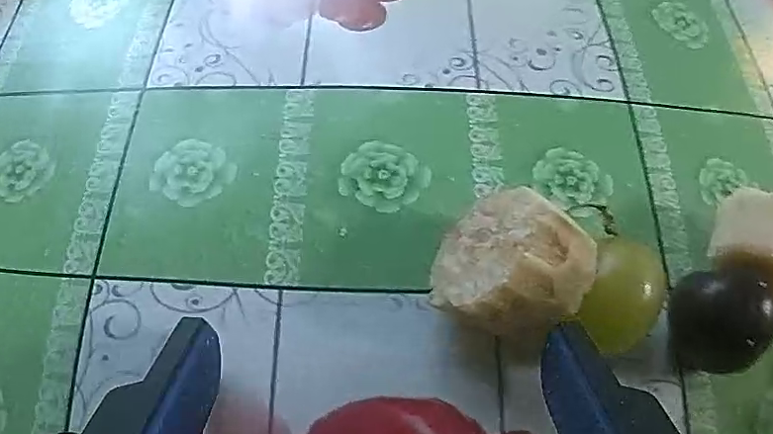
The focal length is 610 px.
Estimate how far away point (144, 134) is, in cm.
15.8
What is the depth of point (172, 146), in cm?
15.7
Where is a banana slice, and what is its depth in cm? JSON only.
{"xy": [762, 229], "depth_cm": 12.6}
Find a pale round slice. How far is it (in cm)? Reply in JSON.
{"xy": [515, 265], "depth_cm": 11.7}
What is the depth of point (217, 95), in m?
0.166
